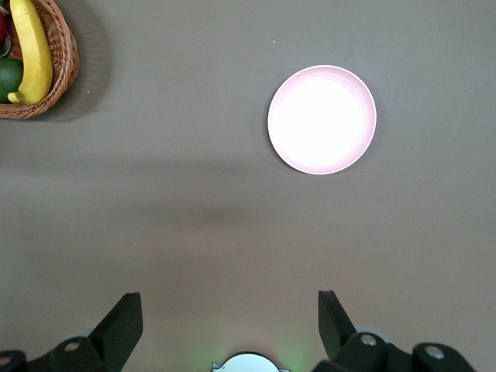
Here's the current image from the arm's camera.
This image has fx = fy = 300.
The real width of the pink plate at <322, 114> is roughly 19.6 cm.
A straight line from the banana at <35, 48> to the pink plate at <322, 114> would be 53.0 cm long.
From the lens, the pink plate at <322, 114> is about 55.9 cm away.
